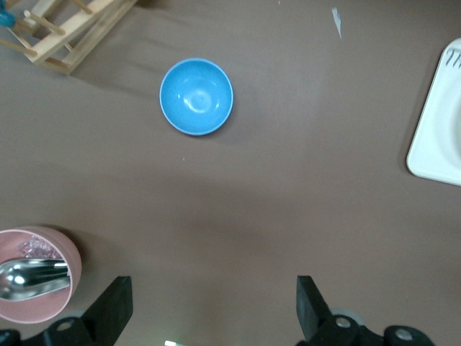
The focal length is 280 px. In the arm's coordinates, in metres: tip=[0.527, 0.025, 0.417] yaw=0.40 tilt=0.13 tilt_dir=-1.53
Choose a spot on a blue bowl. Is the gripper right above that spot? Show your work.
Blue bowl: at (196, 89)
Where the gripper would land: (237, 164)
Offset right in the image ≈ -0.075 m
Offset up in the image ≈ 0.150 m
Image right, in the arm's axes = (cos(yaw), sin(yaw)) = (cos(0.40), sin(0.40)) = (0.921, 0.389)
Image up, in the arm's axes = (-sin(yaw), cos(yaw)) = (-0.389, 0.921)
Move = offset right × image right + offset up × image up = -0.075 × (0.921, 0.389) + 0.150 × (-0.389, 0.921) = (-0.127, 0.109) m
Goal = tip + move = (0.527, 0.025) + (-0.127, 0.109) = (0.400, 0.134) m
Length of the move = √((-0.127)² + 0.109²) = 0.167 m
Lined up (within 0.02 m)? 0.167 ≥ 0.02, so no
